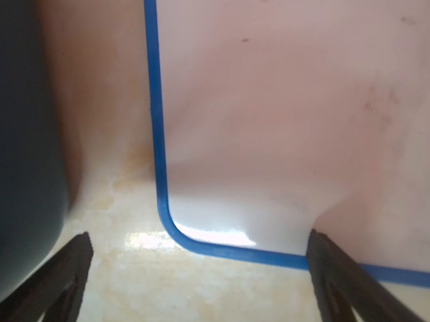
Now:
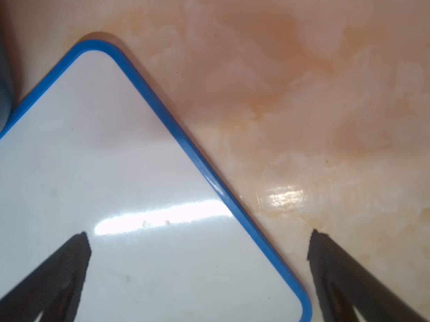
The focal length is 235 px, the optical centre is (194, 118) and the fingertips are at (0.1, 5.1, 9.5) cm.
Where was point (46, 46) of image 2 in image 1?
[106, 161]
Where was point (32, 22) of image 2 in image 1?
[93, 133]
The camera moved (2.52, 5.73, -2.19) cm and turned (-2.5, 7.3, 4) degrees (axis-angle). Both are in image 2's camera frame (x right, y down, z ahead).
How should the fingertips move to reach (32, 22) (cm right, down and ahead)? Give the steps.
In image 1: (93, 133)
Lens distortion: small
Corrected for the turn = (93, 133) rotated by (2.5, -7.3, -4) degrees = (57, 132)
Disparity in y = 132 - 22 = 110 px
Pixels from centre = 132 - 118 = 14 px
Depth = (focal length * move down - pixels from centre * move ahead) / disparity = (235 * 5.73 - 14 * (-2.19)) / 110 = (1346.55 - (-30.66)) / 110 = 1377.21 / 110 = 12.5 cm
Right of the camera: about -8.6 cm
Down from the camera: about -4.8 cm
From the fingertips = (right, down, depth) - fingertips = (-8.6, -4.8, 12.5) - (0.1, 5.1, 9.5) = (-8.7, -9.9, 3.0) cm
Would the fingertips close on that exact spot? no
